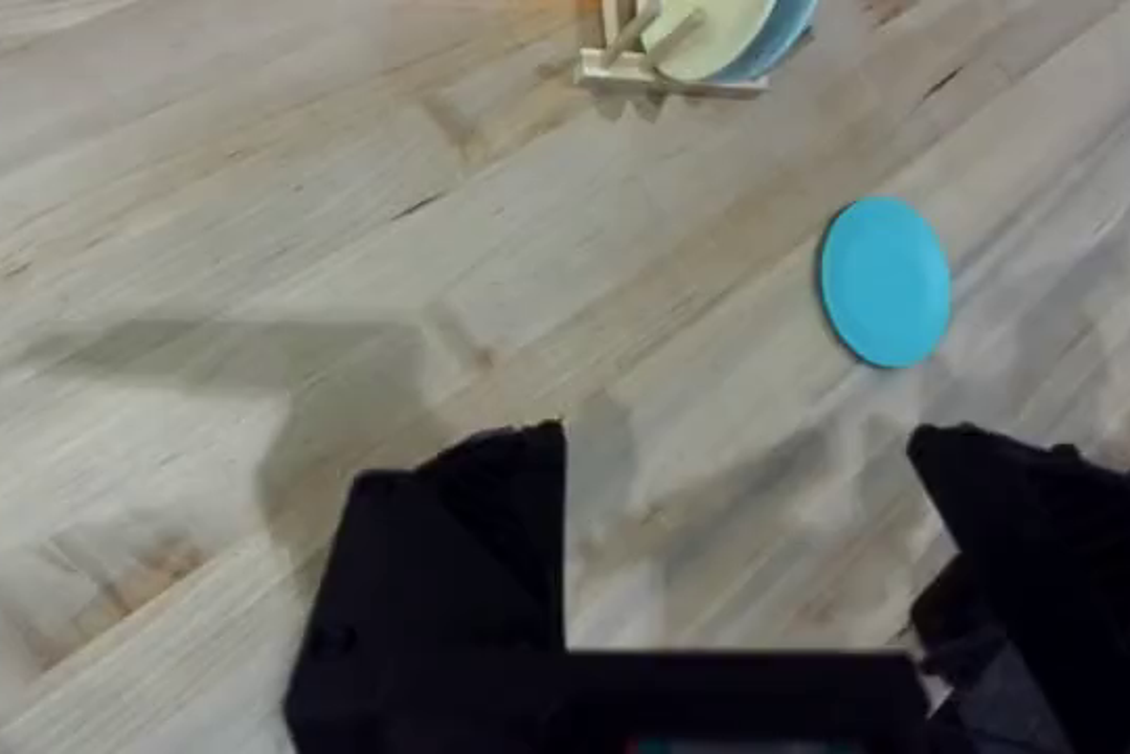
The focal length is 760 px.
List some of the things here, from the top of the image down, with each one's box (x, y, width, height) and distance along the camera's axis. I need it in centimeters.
- wooden dish rack: [575, 0, 193, 96], 42.7 cm
- light blue plate: [820, 197, 130, 172], 51.2 cm

